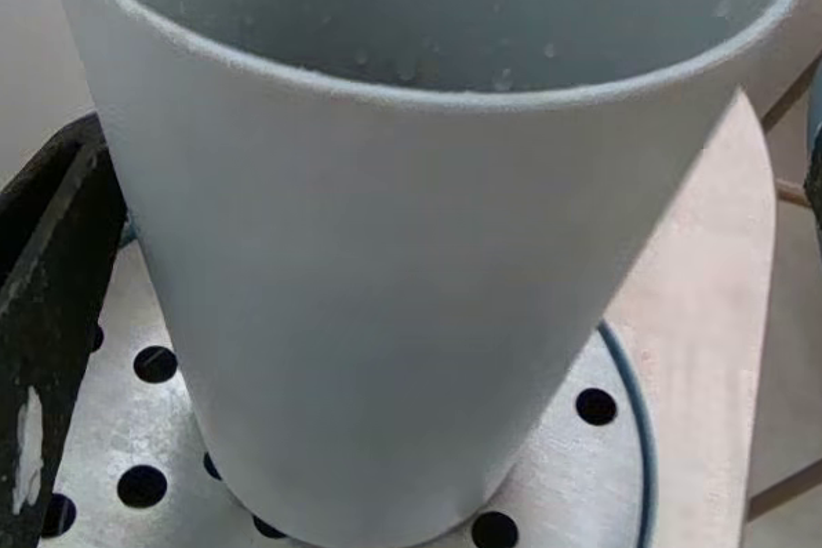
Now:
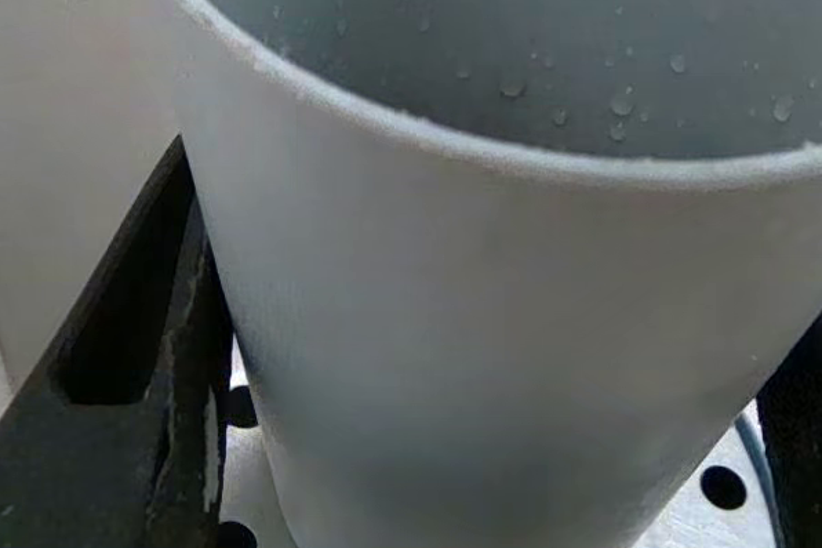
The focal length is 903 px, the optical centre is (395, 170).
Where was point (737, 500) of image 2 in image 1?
[608, 417]
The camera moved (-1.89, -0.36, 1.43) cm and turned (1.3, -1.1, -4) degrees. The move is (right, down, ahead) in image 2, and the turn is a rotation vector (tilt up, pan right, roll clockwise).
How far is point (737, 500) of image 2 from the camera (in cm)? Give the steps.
Match in image 1: (608, 417)
Lens distortion: small
With the camera's turn undone = (608, 417) rotated by (-1.3, 1.1, 4) degrees = (609, 455)
Parallax in x = 609 - 737 = -128 px
Pixels from centre = 609 - 395 = 214 px
Depth = (focal length × move right - pixels from centre × move ahead) / parallax = (903 × (-1.89) - 214 × 1.43) / (-128) = (-1706.67 - 306.02) / (-128) = -2012.69 / (-128) = 15.7 cm
